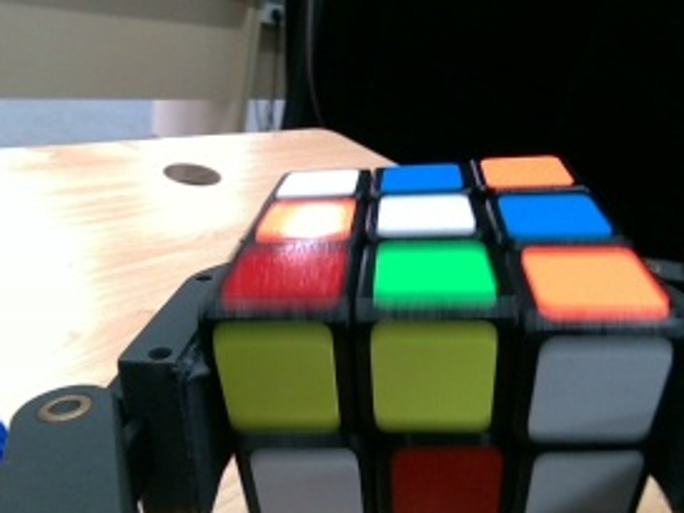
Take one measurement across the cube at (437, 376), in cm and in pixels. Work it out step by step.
Actual size ≈ 5.7 cm
Edge pixels: (223, 393), (675, 358)
Size in the image = √((675 − 223)² + (393 − 358)²) = 453 px
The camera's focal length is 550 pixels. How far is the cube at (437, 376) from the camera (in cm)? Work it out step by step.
Depth = focal length × actual size / size in the image = 550 × 5.7 / 453 = 6.9 cm
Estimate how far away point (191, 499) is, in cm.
7.4
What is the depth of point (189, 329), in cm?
7.8
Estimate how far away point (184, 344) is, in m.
0.074
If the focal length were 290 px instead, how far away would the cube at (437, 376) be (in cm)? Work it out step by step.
Depth = focal length × actual size / size in the image = 290 × 5.7 / 453 = 3.6 cm
